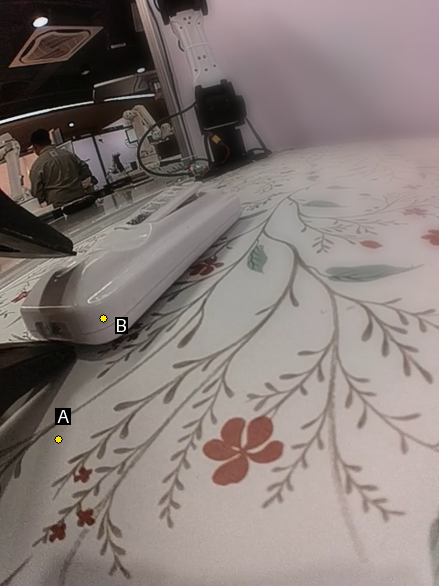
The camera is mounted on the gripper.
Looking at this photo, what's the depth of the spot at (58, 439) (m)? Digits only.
0.060
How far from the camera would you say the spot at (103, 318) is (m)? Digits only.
0.083
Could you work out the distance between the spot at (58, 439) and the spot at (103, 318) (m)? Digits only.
0.036
